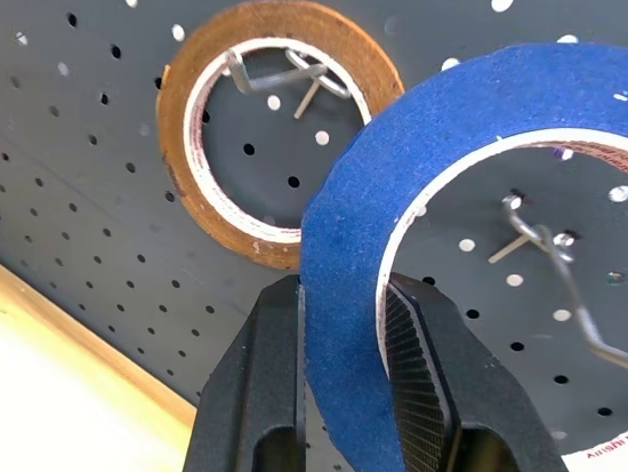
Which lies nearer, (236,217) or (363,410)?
(363,410)

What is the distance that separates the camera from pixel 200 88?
17.2cm

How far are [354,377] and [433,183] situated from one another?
0.045 m

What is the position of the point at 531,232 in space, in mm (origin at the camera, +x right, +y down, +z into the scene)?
(78, -1, 164)

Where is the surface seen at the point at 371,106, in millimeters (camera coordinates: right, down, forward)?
(20, -44, 158)

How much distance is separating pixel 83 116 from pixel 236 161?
0.278 ft

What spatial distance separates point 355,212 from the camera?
96 millimetres

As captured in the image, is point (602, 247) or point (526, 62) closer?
point (526, 62)

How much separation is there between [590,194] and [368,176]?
0.098 m

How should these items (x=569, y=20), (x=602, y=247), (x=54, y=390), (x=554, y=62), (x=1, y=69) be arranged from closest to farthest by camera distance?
(x=554, y=62) < (x=569, y=20) < (x=602, y=247) < (x=1, y=69) < (x=54, y=390)

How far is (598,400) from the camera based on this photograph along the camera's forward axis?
0.609 feet

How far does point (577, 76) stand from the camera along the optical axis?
90 millimetres

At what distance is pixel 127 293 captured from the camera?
0.882 feet

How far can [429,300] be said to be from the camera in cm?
8.6

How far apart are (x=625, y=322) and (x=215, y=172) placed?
17.1 cm

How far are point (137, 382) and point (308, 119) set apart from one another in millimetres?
222

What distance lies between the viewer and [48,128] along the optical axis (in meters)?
0.225

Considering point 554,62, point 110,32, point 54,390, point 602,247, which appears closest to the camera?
point 554,62

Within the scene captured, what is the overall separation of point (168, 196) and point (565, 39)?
0.171 meters

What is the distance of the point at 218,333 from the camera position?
0.257 metres

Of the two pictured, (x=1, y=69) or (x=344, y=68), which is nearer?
(x=344, y=68)

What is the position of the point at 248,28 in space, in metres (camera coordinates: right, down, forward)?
(-0.023, -0.072, 0.157)

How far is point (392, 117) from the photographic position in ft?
0.312
